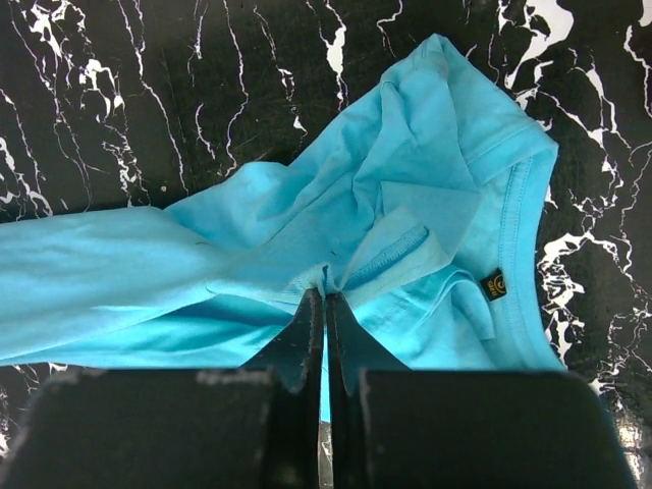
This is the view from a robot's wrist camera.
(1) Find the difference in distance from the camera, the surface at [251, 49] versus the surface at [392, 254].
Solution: 0.091 meters
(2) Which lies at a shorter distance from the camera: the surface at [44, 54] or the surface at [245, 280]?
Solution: the surface at [245, 280]
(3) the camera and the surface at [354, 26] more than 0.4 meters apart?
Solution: no
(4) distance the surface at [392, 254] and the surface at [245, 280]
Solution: 0.090 meters
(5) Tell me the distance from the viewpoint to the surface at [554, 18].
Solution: 0.229 meters
